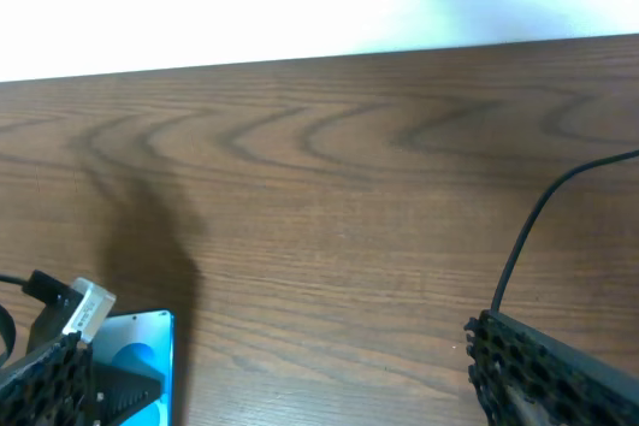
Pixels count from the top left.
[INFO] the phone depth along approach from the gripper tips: 19.7 centimetres
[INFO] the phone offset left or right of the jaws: 11.6 centimetres left
